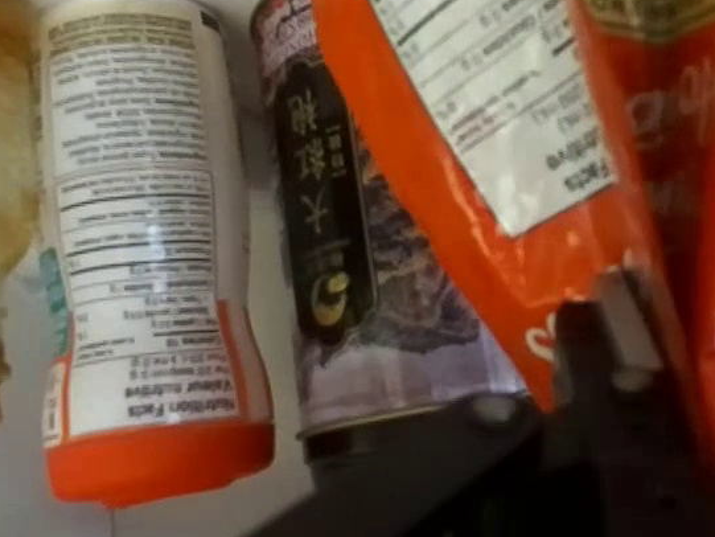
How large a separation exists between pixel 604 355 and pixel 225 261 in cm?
16.2

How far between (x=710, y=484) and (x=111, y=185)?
0.206m

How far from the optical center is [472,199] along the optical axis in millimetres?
163

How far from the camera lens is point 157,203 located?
0.272 metres

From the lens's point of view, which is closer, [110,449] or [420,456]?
[420,456]

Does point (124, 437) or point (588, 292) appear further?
point (124, 437)

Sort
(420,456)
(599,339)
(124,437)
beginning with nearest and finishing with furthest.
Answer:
(420,456), (599,339), (124,437)

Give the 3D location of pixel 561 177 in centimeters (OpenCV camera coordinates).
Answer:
(3.2, -1.4, 15.1)

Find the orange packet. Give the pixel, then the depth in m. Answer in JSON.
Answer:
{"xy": [517, 23], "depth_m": 0.150}

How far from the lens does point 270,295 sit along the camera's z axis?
312mm

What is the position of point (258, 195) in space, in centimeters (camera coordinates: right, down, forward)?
(-3.1, -2.3, 31.1)

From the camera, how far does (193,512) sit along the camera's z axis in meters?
0.402

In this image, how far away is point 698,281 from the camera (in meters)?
0.129

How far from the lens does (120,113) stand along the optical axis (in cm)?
27.5

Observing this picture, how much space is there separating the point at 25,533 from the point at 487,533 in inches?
12.36

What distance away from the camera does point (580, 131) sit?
0.147 metres

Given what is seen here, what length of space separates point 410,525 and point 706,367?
4.9 cm

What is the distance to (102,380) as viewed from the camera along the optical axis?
261mm
